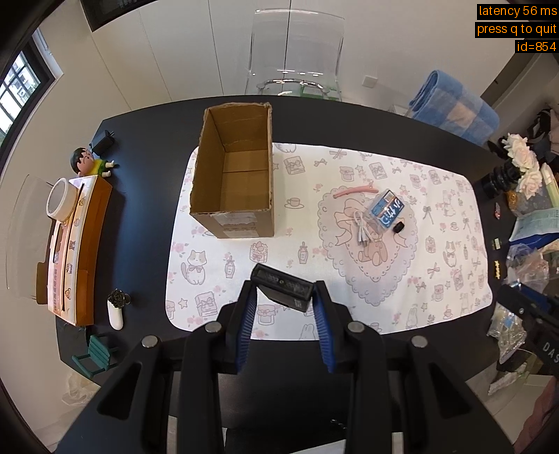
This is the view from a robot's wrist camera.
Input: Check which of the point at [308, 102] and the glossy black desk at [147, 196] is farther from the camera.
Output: point at [308, 102]
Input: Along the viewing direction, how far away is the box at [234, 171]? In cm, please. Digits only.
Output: 41
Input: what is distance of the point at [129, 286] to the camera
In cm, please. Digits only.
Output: 34
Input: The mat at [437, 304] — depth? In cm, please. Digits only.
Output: 36
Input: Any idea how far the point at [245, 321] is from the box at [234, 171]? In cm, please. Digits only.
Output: 37
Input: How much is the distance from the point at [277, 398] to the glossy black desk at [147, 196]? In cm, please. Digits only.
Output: 48
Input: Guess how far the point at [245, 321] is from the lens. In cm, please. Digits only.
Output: 9
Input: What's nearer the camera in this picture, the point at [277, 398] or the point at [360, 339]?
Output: point at [360, 339]
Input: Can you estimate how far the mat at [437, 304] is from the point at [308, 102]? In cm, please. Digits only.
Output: 57
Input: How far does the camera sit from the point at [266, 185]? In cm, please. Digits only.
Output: 40
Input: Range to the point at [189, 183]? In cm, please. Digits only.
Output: 40
